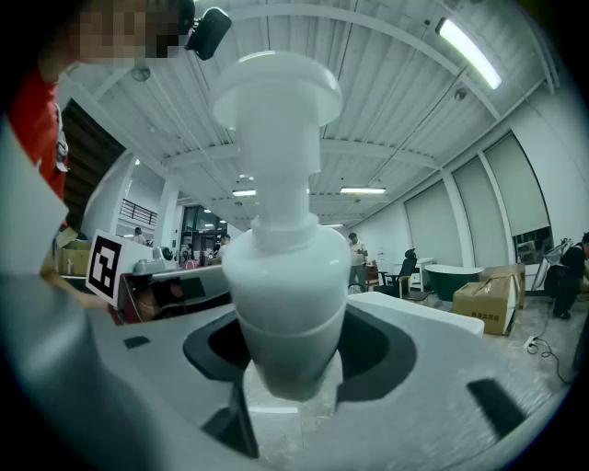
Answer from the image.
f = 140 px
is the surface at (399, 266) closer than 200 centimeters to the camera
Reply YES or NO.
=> NO
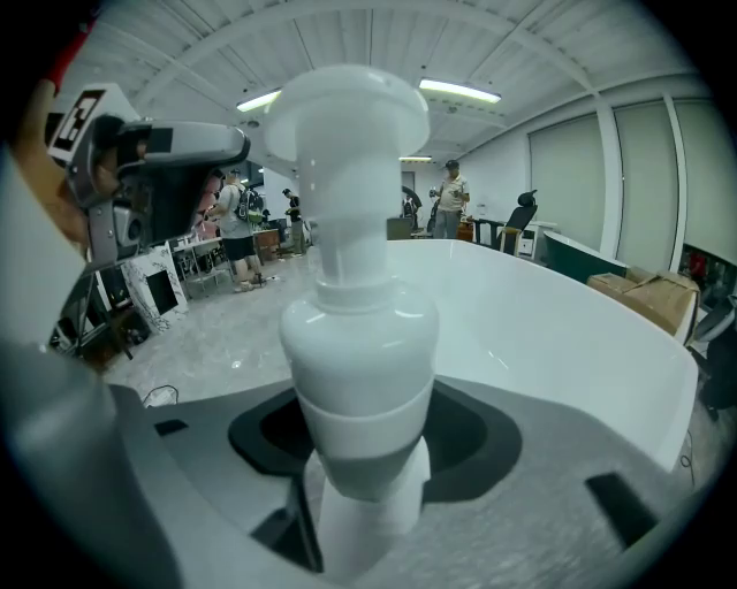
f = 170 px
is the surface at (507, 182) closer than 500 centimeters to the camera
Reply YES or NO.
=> YES
